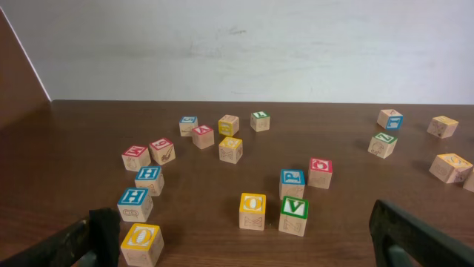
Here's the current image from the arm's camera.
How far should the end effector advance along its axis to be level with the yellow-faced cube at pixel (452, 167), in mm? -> approximately 215 mm
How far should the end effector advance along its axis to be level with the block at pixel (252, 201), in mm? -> approximately 154 mm
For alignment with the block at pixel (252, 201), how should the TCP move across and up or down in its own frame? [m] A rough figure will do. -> right 0.02 m, down 0.13 m
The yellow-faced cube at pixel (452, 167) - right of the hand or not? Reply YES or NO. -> YES
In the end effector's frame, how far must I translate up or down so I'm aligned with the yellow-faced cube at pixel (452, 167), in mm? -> down 122 mm
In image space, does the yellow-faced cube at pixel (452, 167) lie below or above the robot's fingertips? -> above
